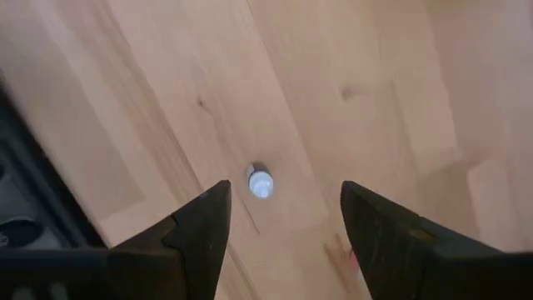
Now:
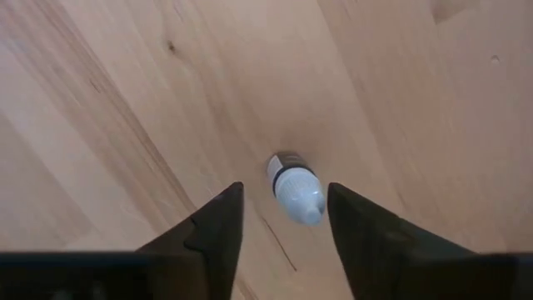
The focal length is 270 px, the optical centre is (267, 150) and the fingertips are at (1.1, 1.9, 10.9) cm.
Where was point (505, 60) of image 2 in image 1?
[381, 127]
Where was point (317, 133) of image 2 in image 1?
[276, 154]
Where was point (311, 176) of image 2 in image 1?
[268, 176]
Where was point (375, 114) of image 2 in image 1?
[309, 146]
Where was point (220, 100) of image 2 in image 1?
[224, 134]
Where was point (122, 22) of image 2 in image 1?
[177, 88]
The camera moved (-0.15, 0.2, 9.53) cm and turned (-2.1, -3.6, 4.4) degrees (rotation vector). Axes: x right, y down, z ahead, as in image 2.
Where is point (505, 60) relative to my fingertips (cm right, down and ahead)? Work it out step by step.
Match in image 1: (381, 127)
Lens distortion: small
Without the rotation = (381, 127) rotated by (2.1, 3.6, -4.4) degrees = (400, 107)
Disparity in x = 400 - 505 = -105 px
Pixels from centre = 400 - 267 = 133 px
Depth = (focal length × move right - pixels from centre × move ahead) / disparity = (270 × (-0.15) - 133 × 9.53) / (-105) = (-40.5 - 1267.49) / (-105) = -1307.99 / (-105) = 12.5 cm
Right of the camera ≈ 11.2 cm
Down from the camera ≈ -4.2 cm
Offset = (right, down, depth) - fingertips = (11.2, -4.2, 12.5) - (1.1, 1.9, 10.9) = (10.1, -6.1, 1.6) cm
Is that point where the fingertips would close? no
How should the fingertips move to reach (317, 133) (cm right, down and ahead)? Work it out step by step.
Match in image 1: (276, 154)
Lens distortion: small
Without the rotation = (276, 154) rotated by (2.1, 3.6, -4.4) degrees = (293, 143)
Disparity in x = 293 - 317 = -24 px
Pixels from centre = 293 - 267 = 26 px
Depth = (focal length × move right - pixels from centre × move ahead) / disparity = (270 × (-0.15) - 26 × 9.53) / (-24) = (-40.5 - 247.78) / (-24) = -288.28 / (-24) = 12.0 cm
Right of the camera = (x - centre x) × depth / focal length = (317 - 267) × 12.0 / 270 = 2.2 cm
Down from the camera = (y - centre y) × depth / focal length = (133 - 150) × 12.0 / 270 = -0.8 cm
Offset = (right, down, depth) - fingertips = (2.2, -0.8, 12.0) - (1.1, 1.9, 10.9) = (1.1, -2.7, 1.1) cm
Is that point where the fingertips would close? no
